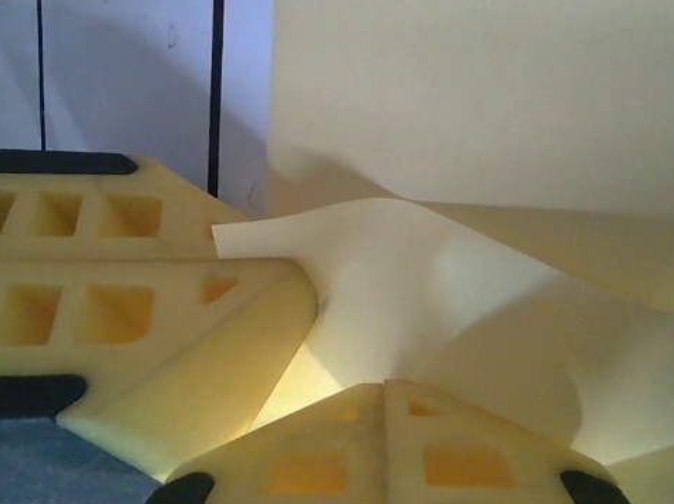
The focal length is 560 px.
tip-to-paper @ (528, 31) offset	right: 19 mm, up: 60 mm, forward: 9 mm
